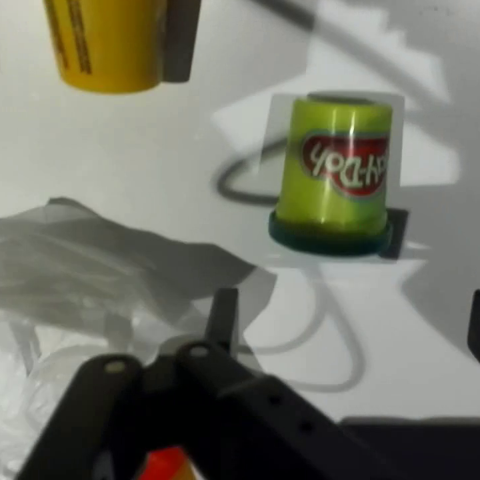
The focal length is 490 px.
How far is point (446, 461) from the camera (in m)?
0.086
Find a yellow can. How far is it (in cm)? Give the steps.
Location: (107, 32)
Endpoints: (54, 46), (162, 46)
Size in the image = 162 − 54 = 108 px
Actual size ≈ 3.6 cm
Depth = focal length × actual size ÷ size in the image = 490 × 3.6 ÷ 108 = 16.3 cm
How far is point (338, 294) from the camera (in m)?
0.250
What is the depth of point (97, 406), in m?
0.097
